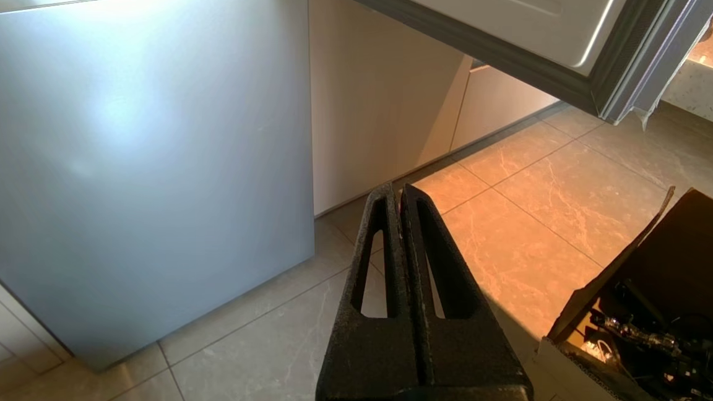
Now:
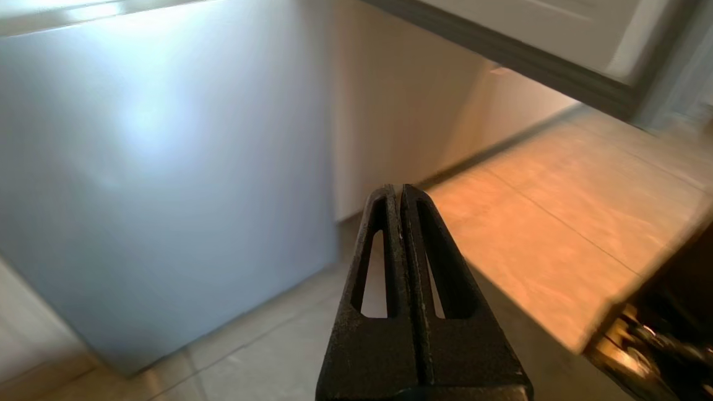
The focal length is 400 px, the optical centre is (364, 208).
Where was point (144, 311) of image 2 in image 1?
[117, 304]
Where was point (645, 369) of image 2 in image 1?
[607, 355]
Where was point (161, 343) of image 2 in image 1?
[135, 337]
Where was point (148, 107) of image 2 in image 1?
[122, 97]
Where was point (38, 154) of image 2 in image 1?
[5, 141]
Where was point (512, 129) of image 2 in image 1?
[488, 127]
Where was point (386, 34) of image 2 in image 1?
[364, 30]
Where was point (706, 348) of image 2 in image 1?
[665, 338]
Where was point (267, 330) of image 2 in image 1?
[243, 323]
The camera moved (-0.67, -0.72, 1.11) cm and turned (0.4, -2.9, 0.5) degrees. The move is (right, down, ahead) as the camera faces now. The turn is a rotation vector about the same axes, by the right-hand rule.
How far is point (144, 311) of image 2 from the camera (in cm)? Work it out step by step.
Match in image 1: (117, 304)
Lens distortion: small
Without the rotation = (117, 304) rotated by (-0.4, 2.9, -0.5) degrees = (145, 306)
Parallax in y = 306 - 311 = -5 px, too small to triangulate
Depth ≈ 84.9 cm
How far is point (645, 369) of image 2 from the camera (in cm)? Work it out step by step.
Match in image 1: (607, 355)
Lens distortion: small
Without the rotation = (607, 355) rotated by (-0.4, 2.9, -0.5) degrees = (638, 361)
Parallax in y = 361 - 369 = -8 px, too small to triangulate
Depth ≈ 97.4 cm
